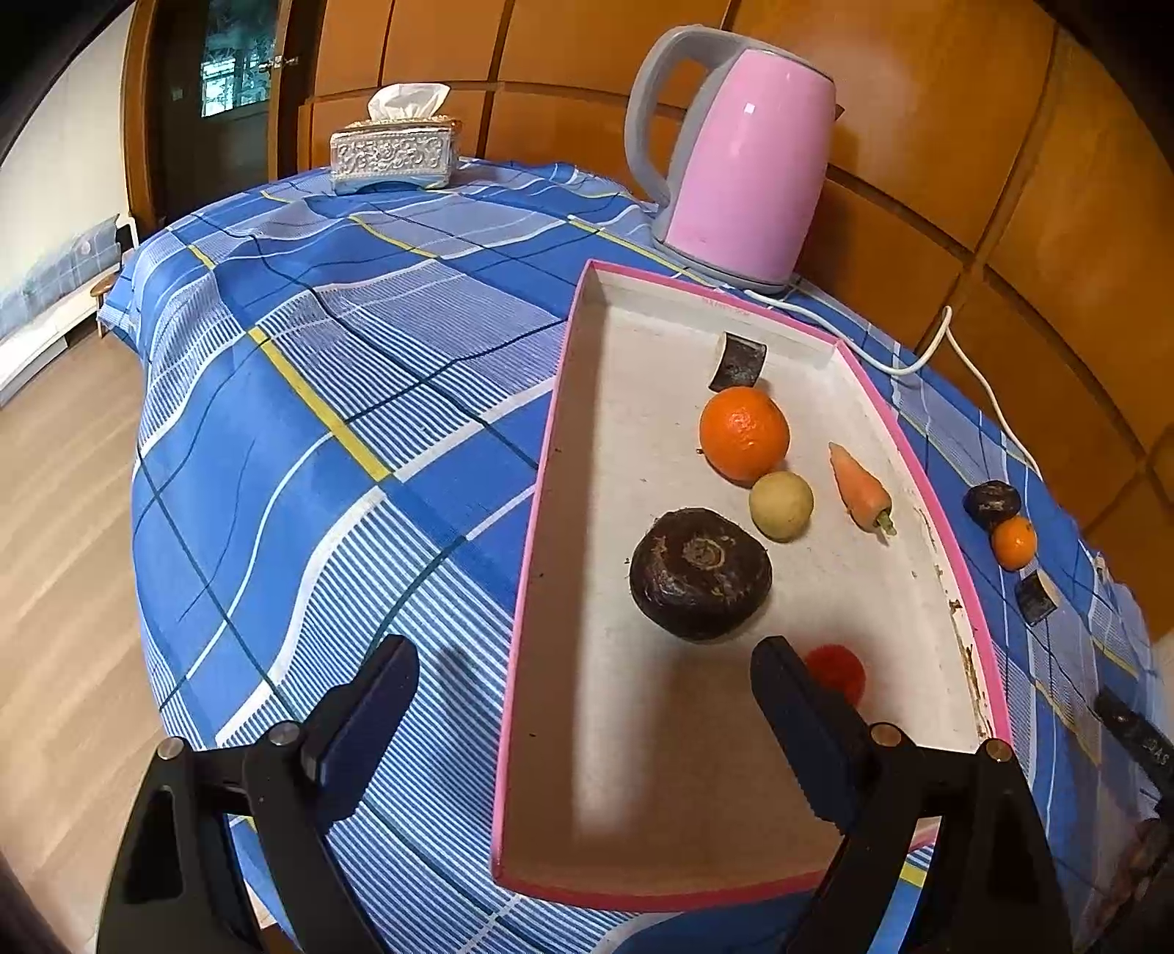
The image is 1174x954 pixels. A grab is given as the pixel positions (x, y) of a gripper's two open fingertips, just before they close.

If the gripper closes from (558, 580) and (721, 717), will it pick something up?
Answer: No

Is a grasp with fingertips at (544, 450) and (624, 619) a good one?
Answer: No

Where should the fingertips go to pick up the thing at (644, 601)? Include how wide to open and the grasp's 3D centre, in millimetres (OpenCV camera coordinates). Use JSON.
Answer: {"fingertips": [[611, 531], [762, 648]], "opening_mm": 64, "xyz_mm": [34, 26, 142]}

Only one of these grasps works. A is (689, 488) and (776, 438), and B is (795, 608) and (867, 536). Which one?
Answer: A

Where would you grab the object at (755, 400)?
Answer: [[692, 418], [817, 539]]

